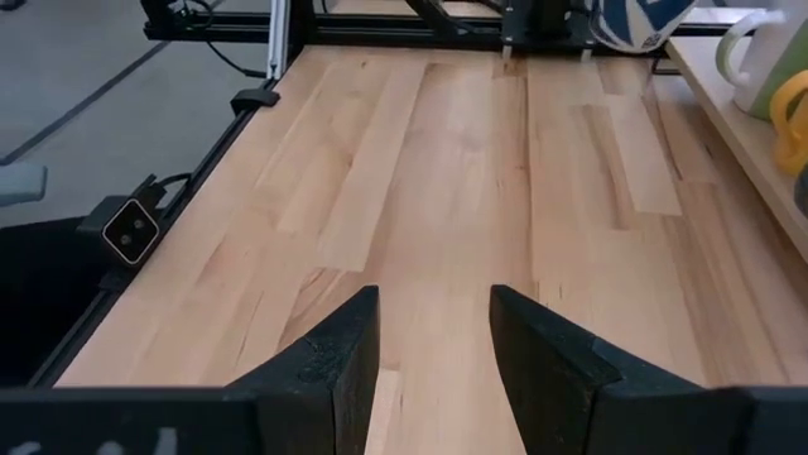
**Question:** Looking down the gripper's axis, how far ahead of the tips is the handle at (789,159)?
**Answer:** Around 231 mm forward.

**Question:** Along the tool's pointing axis, how far past the tip is the mug at (789,115)?
**Answer:** 240 mm in the pointing direction.

**Question:** If I wanted my jaws lined up with the mug at (789,115), how far would I slide sideways?
**Answer:** From here, 299 mm to the right.

**Question:** how far left or right do the fingers have to go to be in line with the handle at (789,159)
**Answer:** Just about 303 mm to the right.

